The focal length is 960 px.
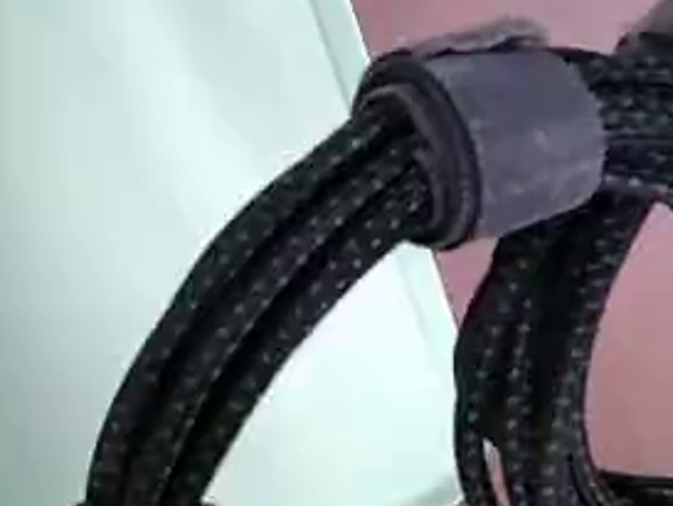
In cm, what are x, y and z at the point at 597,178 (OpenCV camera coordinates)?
(3.2, -0.9, 12.4)

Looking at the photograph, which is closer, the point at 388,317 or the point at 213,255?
the point at 213,255

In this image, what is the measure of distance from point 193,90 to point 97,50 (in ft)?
0.149

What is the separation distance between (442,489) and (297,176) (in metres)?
0.413

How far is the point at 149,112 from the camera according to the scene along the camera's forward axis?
402 mm

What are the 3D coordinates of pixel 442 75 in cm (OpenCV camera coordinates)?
(1.2, -2.1, 11.8)

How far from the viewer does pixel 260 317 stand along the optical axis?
11.7cm

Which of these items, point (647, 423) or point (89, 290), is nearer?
point (89, 290)

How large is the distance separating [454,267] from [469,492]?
332 millimetres

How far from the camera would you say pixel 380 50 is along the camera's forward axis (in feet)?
1.469

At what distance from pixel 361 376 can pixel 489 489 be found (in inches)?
12.37

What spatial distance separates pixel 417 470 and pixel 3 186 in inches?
10.02

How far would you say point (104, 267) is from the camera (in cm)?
40.5

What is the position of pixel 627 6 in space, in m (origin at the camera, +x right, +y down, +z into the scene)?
(0.145, -0.125, 0.507)

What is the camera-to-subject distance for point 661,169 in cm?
13.1

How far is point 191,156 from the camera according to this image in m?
0.414

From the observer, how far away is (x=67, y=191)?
1.286 feet

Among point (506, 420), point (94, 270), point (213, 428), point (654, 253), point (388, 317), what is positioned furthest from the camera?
point (654, 253)

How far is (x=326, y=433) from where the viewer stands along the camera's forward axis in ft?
1.546

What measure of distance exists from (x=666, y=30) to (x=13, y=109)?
0.294 meters

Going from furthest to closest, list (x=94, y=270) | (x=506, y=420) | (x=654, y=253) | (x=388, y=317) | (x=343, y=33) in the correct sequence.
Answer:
(x=654, y=253) → (x=388, y=317) → (x=343, y=33) → (x=94, y=270) → (x=506, y=420)

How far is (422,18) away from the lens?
455 mm

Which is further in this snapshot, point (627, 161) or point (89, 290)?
point (89, 290)
